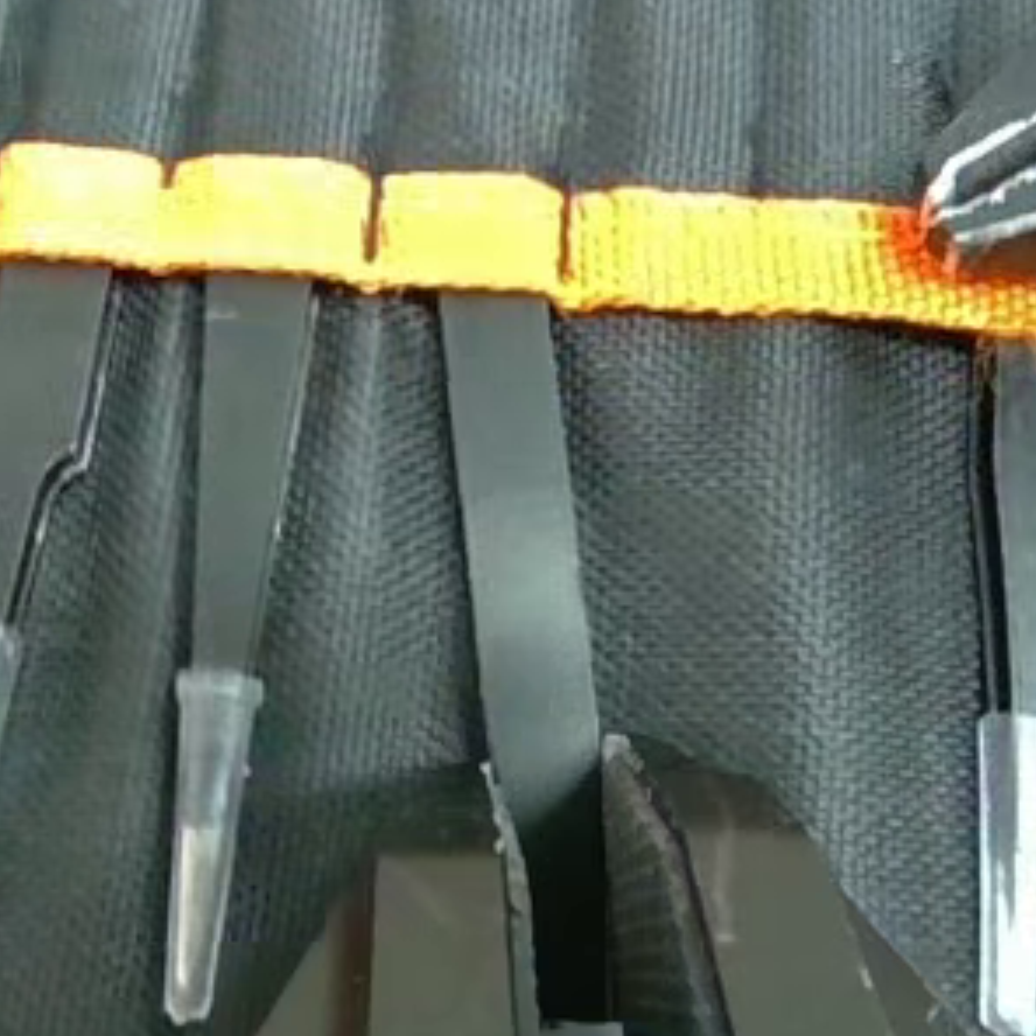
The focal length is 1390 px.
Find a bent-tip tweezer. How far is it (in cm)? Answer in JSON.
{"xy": [253, 313], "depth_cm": 10.8}
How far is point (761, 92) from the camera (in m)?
0.117
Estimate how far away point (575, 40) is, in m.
0.119
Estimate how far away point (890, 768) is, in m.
0.100
